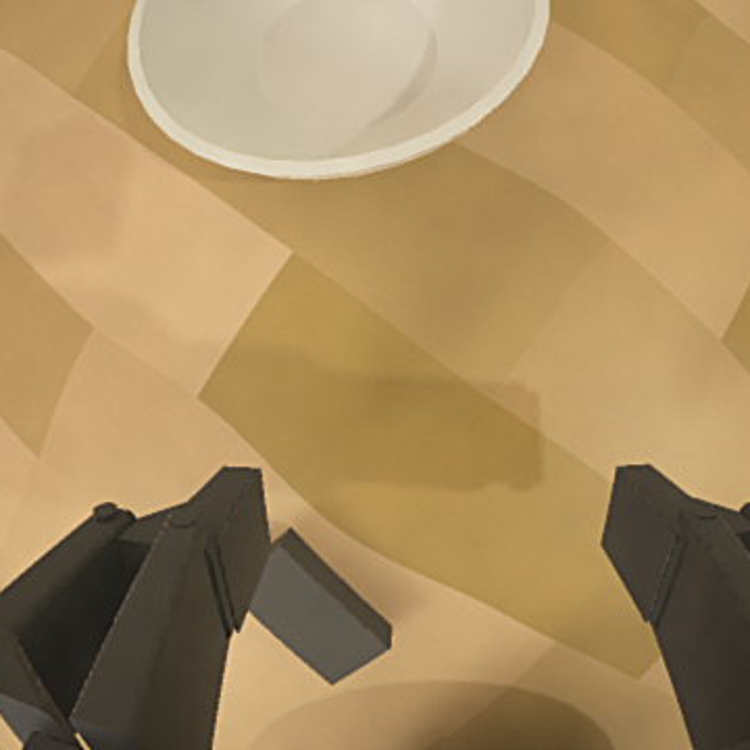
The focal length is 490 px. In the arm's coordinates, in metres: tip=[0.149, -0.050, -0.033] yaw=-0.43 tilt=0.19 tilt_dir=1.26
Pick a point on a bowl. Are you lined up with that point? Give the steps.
Bowl: pixel (328, 78)
Going straight down, the gripper lands at: (435, 471)
Error right in the picture ~ -0.029 m
Error up in the picture ~ 0.106 m
Picture right, in the arm's axes = (cos(yaw), sin(yaw)) = (cos(-0.43), sin(-0.43)) = (0.909, -0.417)
Picture up, in the arm's axes = (-sin(yaw), cos(yaw)) = (0.417, 0.909)
Move = error right * picture right + error up * picture up = -0.029 * (0.909, -0.417) + 0.106 * (0.417, 0.909) = (0.018, 0.108) m
Goal = tip + move = (0.149, -0.050) + (0.018, 0.108) = (0.167, 0.058) m
Distance to move = sqrt(0.018**2 + 0.108**2) = 0.109 m
Lined up (within 0.02 m)? 0.109 >= 0.02, so no
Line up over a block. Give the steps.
Block: pixel (317, 611)
Going straight down, the gripper lands at: (435, 471)
Error right in the picture ~ -0.031 m
Error up in the picture ~ -0.036 m
Picture right, in the arm's axes = (cos(yaw), sin(yaw)) = (cos(-0.43), sin(-0.43)) = (0.909, -0.417)
Picture up, in the arm's axes = (-sin(yaw), cos(yaw)) = (0.417, 0.909)
Move = error right * picture right + error up * picture up = -0.031 * (0.909, -0.417) + (-0.036) * (0.417, 0.909) = (-0.043, -0.020) m
Goal = tip + move = (0.149, -0.050) + (-0.043, -0.020) = (0.106, -0.070) m
Distance to move = sqrt((-0.043)**2 + (-0.020)**2) = 0.047 m
Lined up to begin with (within 0.02 m)? 0.047 >= 0.02, so no
